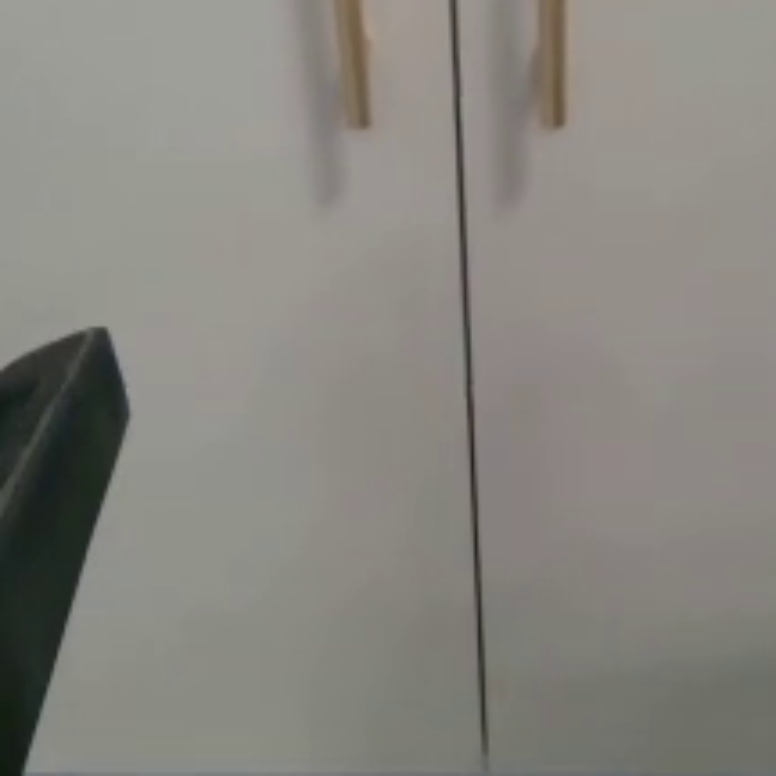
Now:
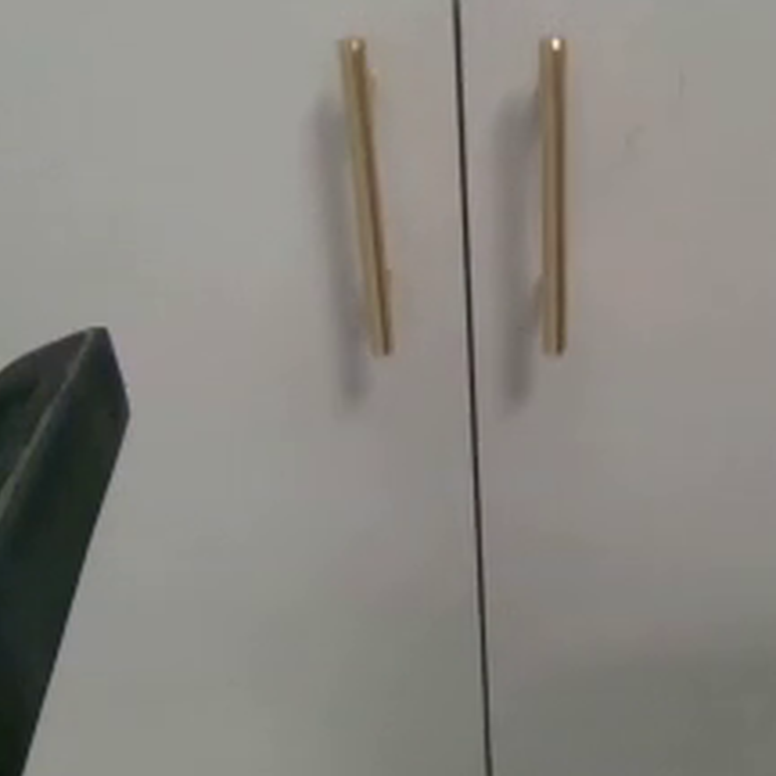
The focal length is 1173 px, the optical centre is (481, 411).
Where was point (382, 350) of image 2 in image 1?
[359, 124]
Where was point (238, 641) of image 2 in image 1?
[206, 495]
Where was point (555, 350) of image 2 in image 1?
[552, 127]
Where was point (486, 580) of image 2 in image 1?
[477, 421]
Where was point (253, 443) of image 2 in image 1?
[219, 254]
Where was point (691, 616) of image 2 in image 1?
[701, 464]
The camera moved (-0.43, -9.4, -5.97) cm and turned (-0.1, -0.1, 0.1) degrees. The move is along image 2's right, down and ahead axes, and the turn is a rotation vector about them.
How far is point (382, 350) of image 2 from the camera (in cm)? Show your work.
Match in image 1: (359, 124)
Lens distortion: small
Corrected for the turn = (359, 124) rotated by (0.1, 0.1, -0.1) degrees = (361, 122)
Disparity in y = 122 - 350 = -228 px
Pixels from centre = 122 - 411 = -289 px
Depth = (focal length * move down - pixels from centre * move ahead) / disparity = (1173 * (-9.4) - (-289) * (-5.97)) / (-228) = (-11026.2 - 1725.33) / (-228) = -12751.53 / (-228) = 55.9 cm
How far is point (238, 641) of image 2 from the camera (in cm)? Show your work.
Match in image 1: (206, 495)
Lens distortion: small
Corrected for the turn = (206, 495) rotated by (0.1, 0.1, -0.1) degrees = (208, 493)
Disparity in y = 493 - 641 = -148 px
Pixels from centre = 493 - 411 = 82 px
Depth = (focal length * move down - pixels from centre * move ahead) / disparity = (1173 * (-9.4) - 82 * (-5.97)) / (-148) = (-11026.2 - (-489.54)) / (-148) = -10536.66 / (-148) = 71.2 cm
